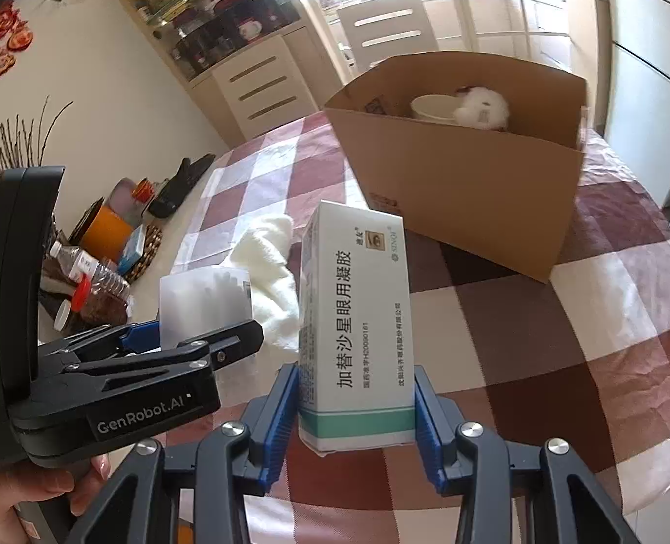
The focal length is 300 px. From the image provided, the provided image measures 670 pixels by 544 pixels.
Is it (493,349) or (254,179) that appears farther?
(254,179)

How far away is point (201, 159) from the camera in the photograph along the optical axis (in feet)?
2.465

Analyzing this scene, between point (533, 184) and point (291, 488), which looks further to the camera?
point (291, 488)

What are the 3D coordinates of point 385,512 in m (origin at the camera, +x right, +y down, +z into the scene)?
(0.041, 0.207, 0.195)

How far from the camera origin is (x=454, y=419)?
8.1cm

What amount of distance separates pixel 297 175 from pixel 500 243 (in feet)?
1.211

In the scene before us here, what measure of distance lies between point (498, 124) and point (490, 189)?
0.108 metres

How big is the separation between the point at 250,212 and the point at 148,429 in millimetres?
464

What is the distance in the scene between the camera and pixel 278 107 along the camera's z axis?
1154 millimetres

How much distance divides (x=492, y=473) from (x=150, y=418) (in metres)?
0.104

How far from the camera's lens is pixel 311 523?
0.210m

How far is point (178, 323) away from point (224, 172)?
583 mm

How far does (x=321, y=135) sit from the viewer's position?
1.835 ft

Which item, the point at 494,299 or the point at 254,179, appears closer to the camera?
the point at 494,299

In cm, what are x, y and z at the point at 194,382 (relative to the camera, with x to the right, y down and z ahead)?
(-5.0, 3.8, 9.3)

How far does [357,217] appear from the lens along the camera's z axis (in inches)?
4.61

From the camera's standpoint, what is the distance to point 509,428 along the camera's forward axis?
0.196 meters

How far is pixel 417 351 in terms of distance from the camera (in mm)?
269

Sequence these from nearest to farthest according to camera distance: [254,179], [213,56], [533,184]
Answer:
[533,184]
[254,179]
[213,56]

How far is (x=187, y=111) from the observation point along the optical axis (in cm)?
113.8

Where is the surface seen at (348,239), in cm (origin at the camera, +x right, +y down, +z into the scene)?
(0.5, -1.2, 11.3)

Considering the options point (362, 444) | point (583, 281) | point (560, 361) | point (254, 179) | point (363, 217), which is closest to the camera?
point (362, 444)

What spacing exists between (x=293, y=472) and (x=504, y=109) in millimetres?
431
